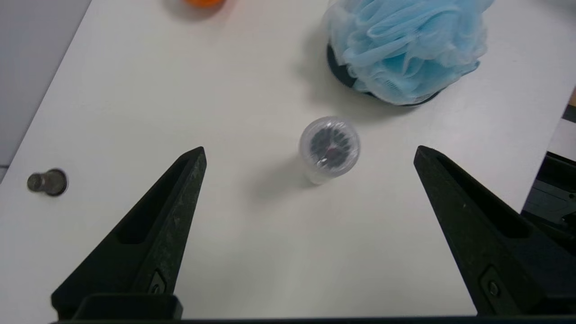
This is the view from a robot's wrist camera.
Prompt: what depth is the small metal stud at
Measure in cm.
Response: About 34.6 cm

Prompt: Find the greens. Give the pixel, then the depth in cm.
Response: Not in the image

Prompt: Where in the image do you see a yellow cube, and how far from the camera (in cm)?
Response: Not visible

